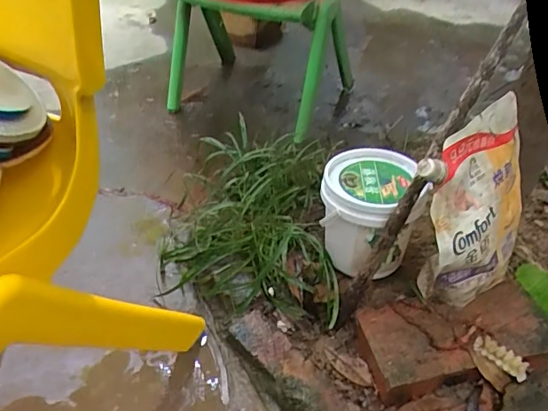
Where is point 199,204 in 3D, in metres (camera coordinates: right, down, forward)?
(-0.120, -0.002, 0.803)

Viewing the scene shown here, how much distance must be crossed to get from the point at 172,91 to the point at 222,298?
0.58m

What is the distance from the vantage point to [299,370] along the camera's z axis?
1.850 ft

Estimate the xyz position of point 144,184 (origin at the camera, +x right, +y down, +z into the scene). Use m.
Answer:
(-0.215, -0.035, 0.827)

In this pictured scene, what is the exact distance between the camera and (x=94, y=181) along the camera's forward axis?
39.8 centimetres

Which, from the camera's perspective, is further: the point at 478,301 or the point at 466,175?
the point at 478,301

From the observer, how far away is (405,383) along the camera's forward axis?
53.5 cm

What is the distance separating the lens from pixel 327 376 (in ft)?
1.86

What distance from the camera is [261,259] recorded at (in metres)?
0.64

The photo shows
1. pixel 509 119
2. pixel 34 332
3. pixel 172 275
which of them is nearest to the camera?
pixel 34 332

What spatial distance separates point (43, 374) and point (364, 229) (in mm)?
427

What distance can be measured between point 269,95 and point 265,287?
599 mm

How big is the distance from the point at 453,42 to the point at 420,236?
0.83 metres

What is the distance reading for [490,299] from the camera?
0.61m

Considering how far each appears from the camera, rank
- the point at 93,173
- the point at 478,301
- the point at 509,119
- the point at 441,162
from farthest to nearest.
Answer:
the point at 478,301 → the point at 509,119 → the point at 441,162 → the point at 93,173

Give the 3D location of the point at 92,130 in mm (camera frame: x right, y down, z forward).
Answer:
(-138, -57, 377)

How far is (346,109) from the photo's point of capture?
1.09 metres

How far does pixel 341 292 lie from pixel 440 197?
19.6 cm

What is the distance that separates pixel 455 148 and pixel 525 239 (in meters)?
0.29

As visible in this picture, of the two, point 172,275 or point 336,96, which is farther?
point 336,96

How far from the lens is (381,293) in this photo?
0.64 m

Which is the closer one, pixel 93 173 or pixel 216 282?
pixel 93 173

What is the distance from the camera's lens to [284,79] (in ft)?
3.48
